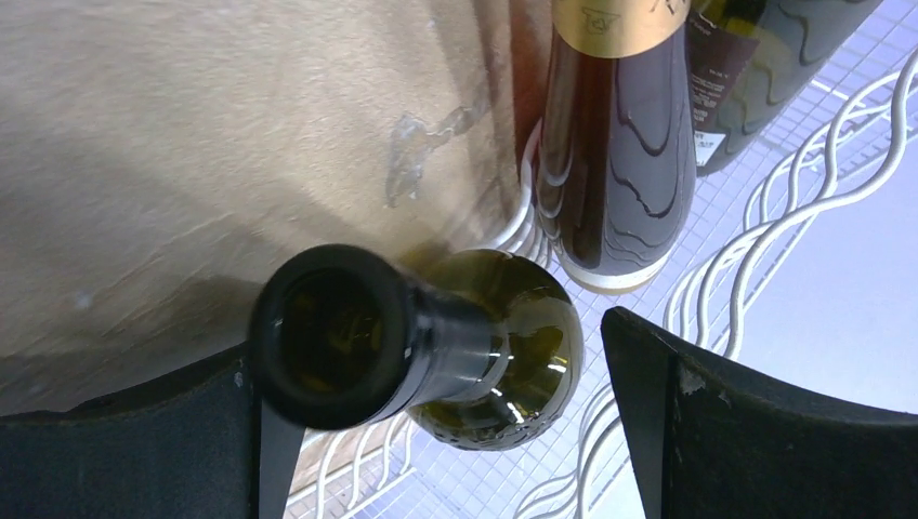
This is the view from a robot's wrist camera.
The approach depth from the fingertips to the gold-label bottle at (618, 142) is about three centimetres.
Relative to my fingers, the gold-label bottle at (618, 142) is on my right.
